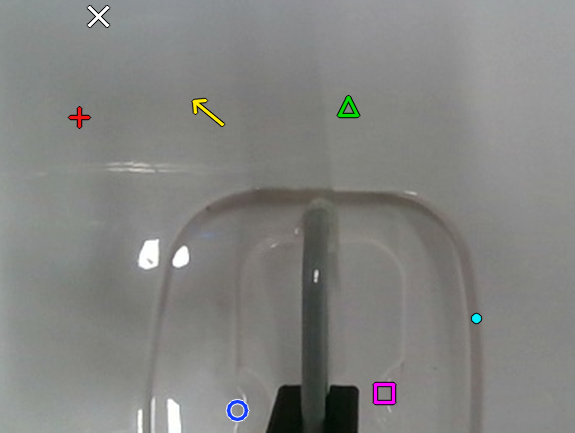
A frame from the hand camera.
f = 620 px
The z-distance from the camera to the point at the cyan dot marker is 20.5 cm.
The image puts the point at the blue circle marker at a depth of 19.6 cm.
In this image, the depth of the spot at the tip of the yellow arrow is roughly 18.9 cm.
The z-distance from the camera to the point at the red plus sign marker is 18.5 cm.
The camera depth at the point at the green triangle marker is 19.5 cm.
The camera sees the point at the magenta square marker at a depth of 20.3 cm.
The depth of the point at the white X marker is 18.1 cm.
